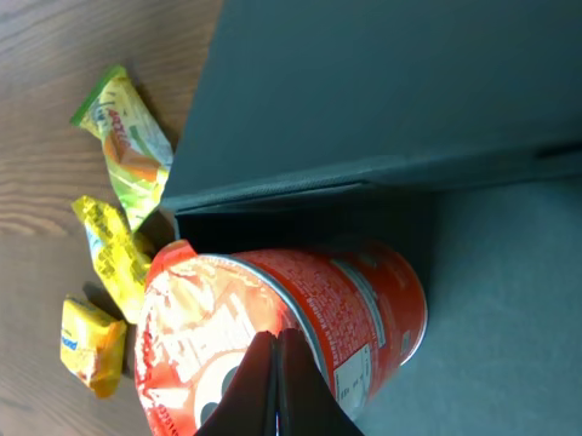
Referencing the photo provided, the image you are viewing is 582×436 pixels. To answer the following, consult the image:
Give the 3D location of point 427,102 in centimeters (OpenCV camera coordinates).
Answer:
(3.5, -3.0, 10.3)

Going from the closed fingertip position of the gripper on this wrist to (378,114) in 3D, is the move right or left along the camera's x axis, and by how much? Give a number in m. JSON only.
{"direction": "right", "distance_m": 0.029}

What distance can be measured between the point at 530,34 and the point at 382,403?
0.16 meters

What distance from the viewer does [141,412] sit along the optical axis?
0.29m

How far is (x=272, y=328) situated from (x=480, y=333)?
10.7cm

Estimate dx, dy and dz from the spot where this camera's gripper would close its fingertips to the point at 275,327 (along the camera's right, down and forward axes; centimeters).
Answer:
(0.1, -0.7, 0.5)

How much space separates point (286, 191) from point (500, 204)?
0.304ft

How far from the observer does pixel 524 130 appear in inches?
3.45

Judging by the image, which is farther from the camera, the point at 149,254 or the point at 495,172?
the point at 149,254

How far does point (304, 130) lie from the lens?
0.12 metres

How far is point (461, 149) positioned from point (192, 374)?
95 millimetres

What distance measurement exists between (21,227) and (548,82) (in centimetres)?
44.8

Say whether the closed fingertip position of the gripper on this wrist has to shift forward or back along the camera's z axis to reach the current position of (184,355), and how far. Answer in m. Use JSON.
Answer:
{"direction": "forward", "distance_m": 0.020}

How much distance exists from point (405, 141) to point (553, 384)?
0.392 ft

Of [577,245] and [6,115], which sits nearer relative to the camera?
[577,245]

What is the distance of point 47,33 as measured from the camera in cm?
34.6

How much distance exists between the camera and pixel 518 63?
9.4 cm

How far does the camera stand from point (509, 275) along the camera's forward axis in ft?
0.52

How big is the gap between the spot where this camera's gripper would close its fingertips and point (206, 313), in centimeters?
2.6

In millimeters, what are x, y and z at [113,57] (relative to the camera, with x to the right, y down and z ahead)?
(-137, -124, 294)

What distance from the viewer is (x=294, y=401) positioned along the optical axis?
0.201 ft

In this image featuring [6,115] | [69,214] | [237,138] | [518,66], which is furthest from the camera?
[6,115]

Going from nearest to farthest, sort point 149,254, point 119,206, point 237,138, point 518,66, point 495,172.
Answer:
point 518,66 < point 495,172 < point 237,138 < point 149,254 < point 119,206

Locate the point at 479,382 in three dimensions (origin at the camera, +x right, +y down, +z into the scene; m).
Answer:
(0.078, 0.068, 0.166)

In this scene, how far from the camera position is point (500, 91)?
9.3 centimetres

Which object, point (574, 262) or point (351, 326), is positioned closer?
point (351, 326)

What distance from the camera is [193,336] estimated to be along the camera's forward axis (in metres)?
0.11
